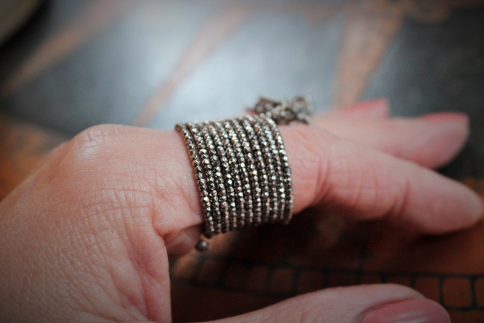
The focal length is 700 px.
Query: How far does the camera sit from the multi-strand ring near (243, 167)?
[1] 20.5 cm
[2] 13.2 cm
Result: 2
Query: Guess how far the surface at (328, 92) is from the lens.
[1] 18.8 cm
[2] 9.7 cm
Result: 1
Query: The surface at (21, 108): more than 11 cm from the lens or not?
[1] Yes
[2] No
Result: 1
